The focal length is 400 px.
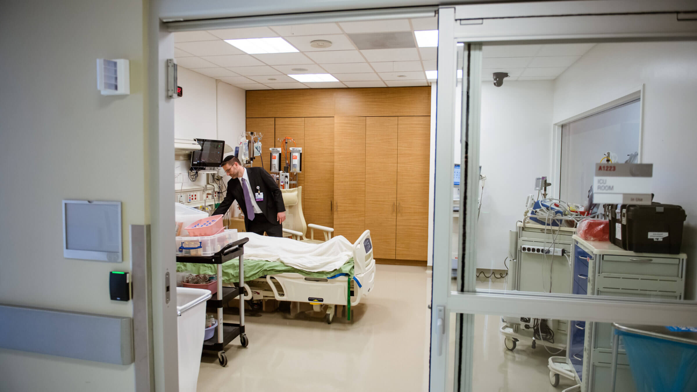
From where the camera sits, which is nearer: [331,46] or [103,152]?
[103,152]

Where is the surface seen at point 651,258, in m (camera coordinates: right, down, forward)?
(1.15, 0.24, 1.54)

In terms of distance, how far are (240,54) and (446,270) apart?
12.2ft

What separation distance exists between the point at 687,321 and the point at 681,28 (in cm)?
99

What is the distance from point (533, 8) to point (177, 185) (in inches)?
179

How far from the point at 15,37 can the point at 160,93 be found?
0.75 metres

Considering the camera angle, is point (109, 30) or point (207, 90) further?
point (207, 90)

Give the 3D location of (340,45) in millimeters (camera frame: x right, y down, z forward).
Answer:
(-79, -1489, 3982)

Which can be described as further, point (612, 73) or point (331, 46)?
point (331, 46)

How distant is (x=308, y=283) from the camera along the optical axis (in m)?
3.70

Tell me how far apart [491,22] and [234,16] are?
3.23 feet

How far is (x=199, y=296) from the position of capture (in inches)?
97.5

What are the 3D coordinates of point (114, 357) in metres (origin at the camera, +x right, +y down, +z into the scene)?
(-0.97, 0.67, 1.68)

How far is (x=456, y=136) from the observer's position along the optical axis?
1460 mm

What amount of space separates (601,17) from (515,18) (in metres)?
0.27

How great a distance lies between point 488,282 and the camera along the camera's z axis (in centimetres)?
150

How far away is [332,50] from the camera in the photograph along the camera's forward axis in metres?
4.20

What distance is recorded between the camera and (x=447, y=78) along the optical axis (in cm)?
141

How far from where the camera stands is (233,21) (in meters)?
1.64

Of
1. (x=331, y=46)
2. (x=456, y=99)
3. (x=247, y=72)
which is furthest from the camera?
(x=247, y=72)

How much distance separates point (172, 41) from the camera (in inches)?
68.1

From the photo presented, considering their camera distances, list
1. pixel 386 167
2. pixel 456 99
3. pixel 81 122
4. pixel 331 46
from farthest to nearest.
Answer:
1. pixel 386 167
2. pixel 331 46
3. pixel 81 122
4. pixel 456 99

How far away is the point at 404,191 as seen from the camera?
20.1 ft
